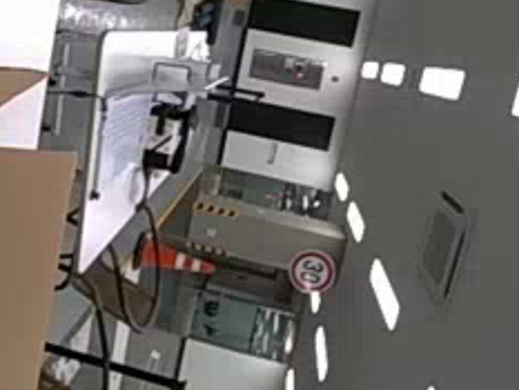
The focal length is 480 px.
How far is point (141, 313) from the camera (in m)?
2.136
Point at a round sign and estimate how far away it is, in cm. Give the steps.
Pixel: (312, 273)
Edges: (290, 273), (335, 273)
Size in pixels = 335 − 290 = 45 px
True size ≈ 44.9 cm
Distance from the camera = focal length × true size ÷ size in pixels = 480 × 44.9 ÷ 45 = 478.9 cm
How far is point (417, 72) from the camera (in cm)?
609.8
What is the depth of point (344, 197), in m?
9.170
